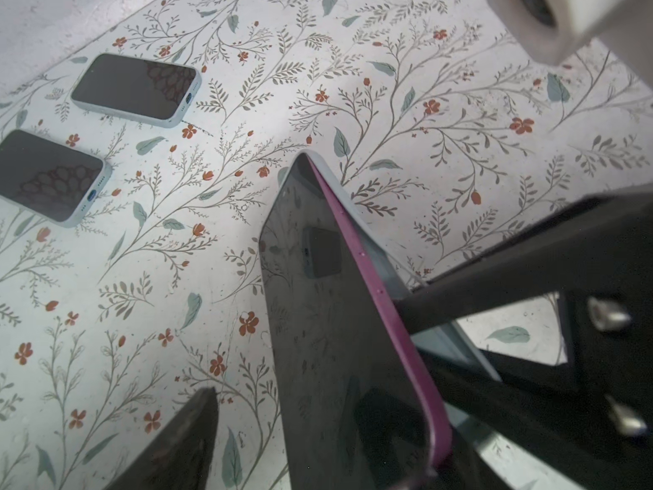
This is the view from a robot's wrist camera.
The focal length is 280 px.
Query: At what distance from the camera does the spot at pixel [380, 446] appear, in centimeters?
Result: Its depth is about 8.9 cm.
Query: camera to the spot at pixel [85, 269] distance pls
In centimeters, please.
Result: I'd say 24.5 cm.
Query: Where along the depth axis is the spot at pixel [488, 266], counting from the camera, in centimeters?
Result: About 7.8 cm from the camera.
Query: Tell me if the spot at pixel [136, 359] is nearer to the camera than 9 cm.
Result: No
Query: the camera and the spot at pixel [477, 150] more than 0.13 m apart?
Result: Yes
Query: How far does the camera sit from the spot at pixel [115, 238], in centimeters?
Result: Roughly 25.3 cm.
